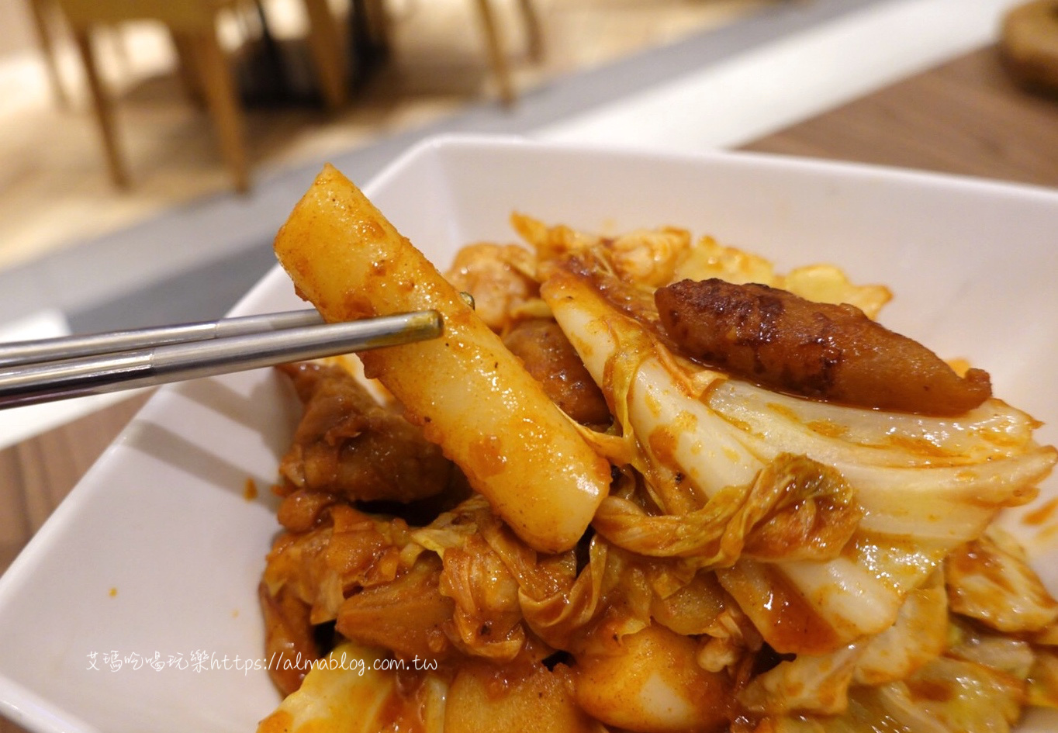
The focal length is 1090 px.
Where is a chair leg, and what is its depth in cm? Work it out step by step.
Pixel: (223, 104)
Endpoints: (203, 32), (246, 191)
Span in pixels = sqrt((246 - 203)^2 + (191 - 32)^2) = 165 px
True span ≈ 36.0 cm
Distance = focal length * true span / span in pixels = 1090 * 36.0 / 165 = 237.8 cm
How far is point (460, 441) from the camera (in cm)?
86.1
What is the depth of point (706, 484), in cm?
84.8
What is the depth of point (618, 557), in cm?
87.0
